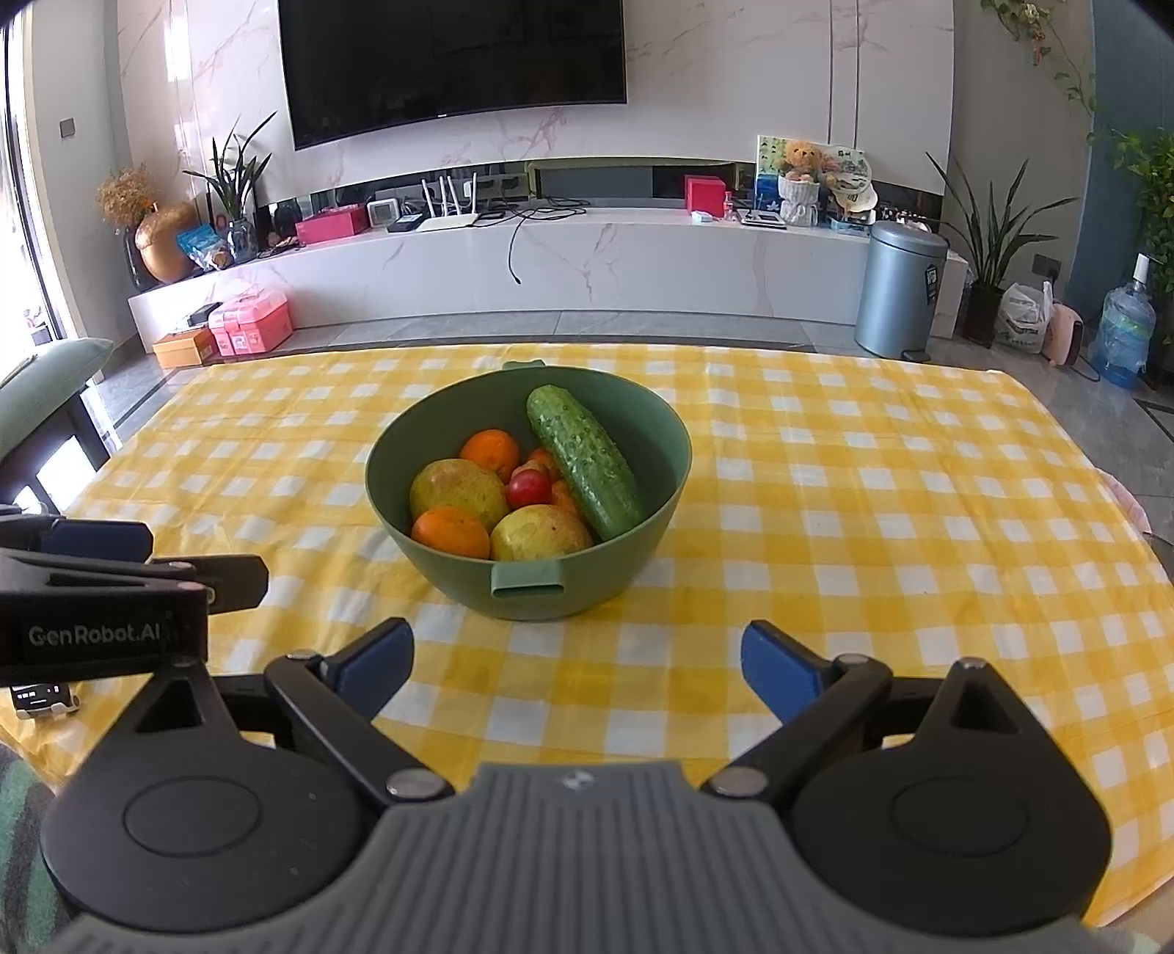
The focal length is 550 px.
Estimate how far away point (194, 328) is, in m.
1.74
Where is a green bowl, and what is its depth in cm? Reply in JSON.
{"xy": [646, 428], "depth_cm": 37.1}
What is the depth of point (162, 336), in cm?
191.4
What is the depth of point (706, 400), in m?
0.51
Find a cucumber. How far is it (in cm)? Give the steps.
Location: (601, 481)
Opposite edges: (562, 471), (613, 441)
Span in the image = sqrt((613 - 562)**2 + (471 - 441)**2) = 59 px
Real span ~ 3.6 cm
Depth = focal length * real span / span in the image = 550 * 3.6 / 59 = 33.6 cm
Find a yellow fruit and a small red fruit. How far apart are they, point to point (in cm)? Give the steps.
Yellow fruit: pixel (450, 481), depth ~ 32.9 cm
Small red fruit: pixel (527, 488), depth ~ 33.8 cm
Gap in the image plane ~ 4.7 cm
Depth gap = 33.8 - 32.9 = 0.9 cm
Straight-line distance = sqrt(gap in the image plane**2 + depth gap**2) = sqrt(4.7**2 + 0.9**2) = 4.8 cm
